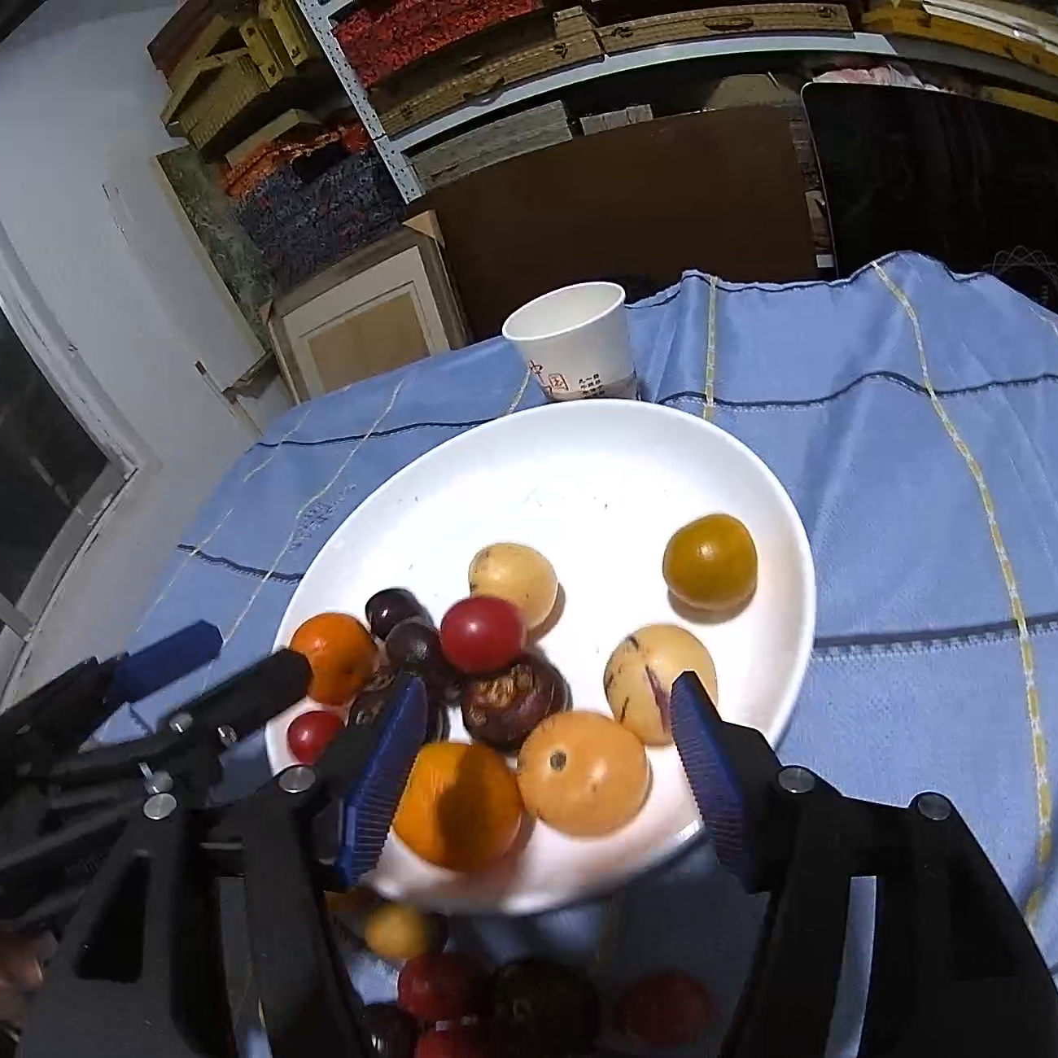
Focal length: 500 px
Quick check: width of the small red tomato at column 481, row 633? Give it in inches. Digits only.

1.3

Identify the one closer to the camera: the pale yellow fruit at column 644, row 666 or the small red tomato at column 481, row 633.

pale yellow fruit

